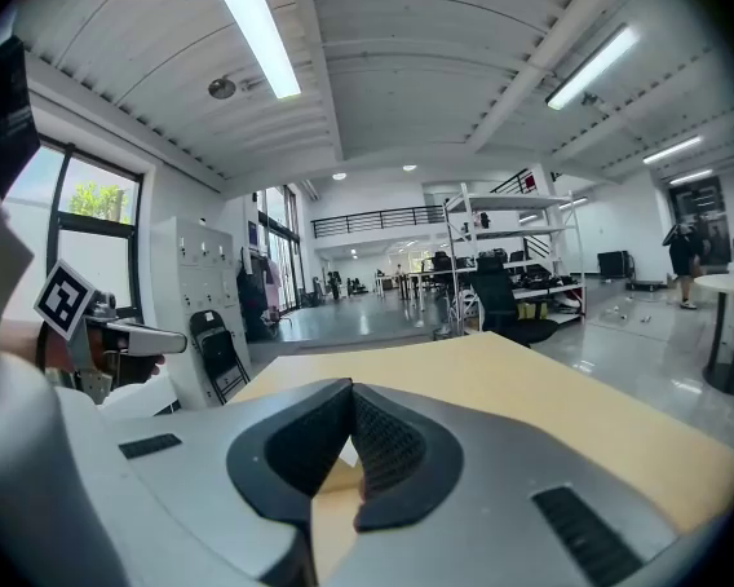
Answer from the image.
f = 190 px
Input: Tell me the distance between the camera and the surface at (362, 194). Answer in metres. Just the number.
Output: 4.26
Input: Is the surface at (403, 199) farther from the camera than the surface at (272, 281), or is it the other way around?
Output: surface at (403, 199)
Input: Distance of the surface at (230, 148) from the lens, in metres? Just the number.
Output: 1.65
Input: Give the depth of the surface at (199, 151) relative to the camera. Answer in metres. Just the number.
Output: 1.51
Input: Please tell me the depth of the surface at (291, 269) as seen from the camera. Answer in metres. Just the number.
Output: 4.41
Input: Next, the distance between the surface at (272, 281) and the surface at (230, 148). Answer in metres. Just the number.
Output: 2.07
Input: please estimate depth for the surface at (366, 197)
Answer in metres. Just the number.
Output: 4.26
